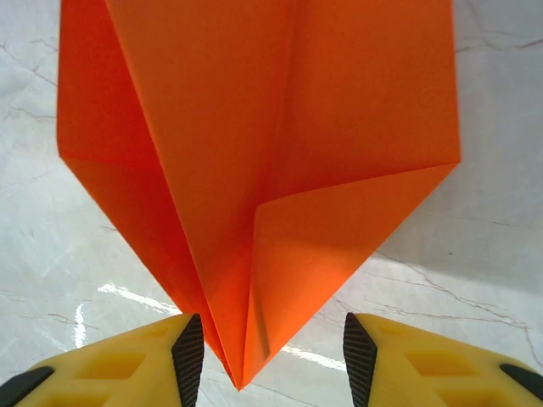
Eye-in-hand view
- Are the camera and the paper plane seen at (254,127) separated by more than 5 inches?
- no
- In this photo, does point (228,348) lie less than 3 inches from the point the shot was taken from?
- no
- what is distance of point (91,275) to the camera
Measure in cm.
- 15.6 centimeters
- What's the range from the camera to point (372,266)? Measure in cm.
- 11.4 centimeters
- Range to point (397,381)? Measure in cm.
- 5.8 centimeters
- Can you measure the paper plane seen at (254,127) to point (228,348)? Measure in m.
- 0.084 meters
